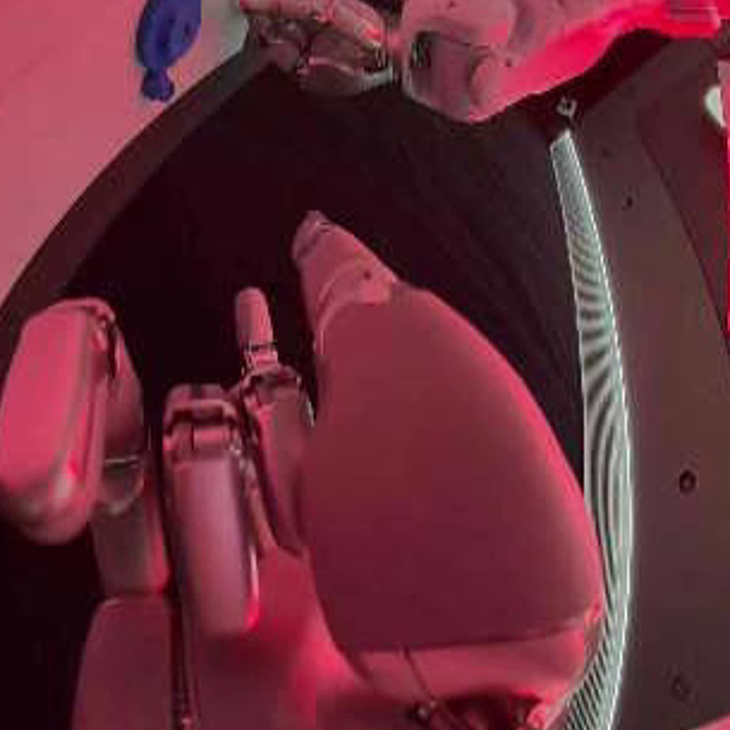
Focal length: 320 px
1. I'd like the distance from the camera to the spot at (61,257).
Somewhere near 185 millimetres.
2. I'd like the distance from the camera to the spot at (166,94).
Somewhere near 180 millimetres.
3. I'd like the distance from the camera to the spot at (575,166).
Somewhere near 2061 millimetres.
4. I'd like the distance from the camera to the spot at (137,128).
Somewhere near 196 millimetres.
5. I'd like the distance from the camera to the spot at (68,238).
Somewhere near 185 millimetres.
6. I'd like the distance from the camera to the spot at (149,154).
Somewhere near 254 millimetres.
